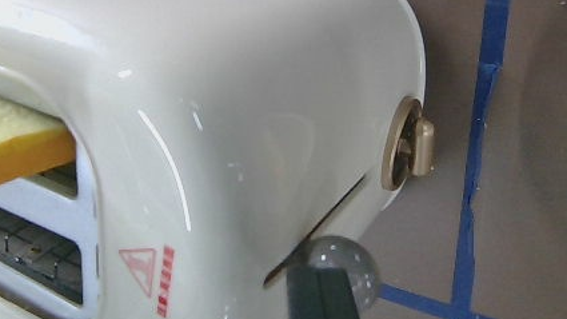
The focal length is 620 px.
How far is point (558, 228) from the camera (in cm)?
28.0
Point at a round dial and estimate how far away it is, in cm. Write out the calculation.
Pixel: (411, 144)
Endpoints: (400, 187), (420, 104)
Size in pixels = √((420 - 400)² + (187 - 104)²) = 85 px
Real size ≈ 3.6 cm
Depth = focal length · real size / size in pixels = 620 · 3.6 / 85 = 26.3 cm
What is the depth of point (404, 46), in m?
0.26
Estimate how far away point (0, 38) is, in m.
0.18
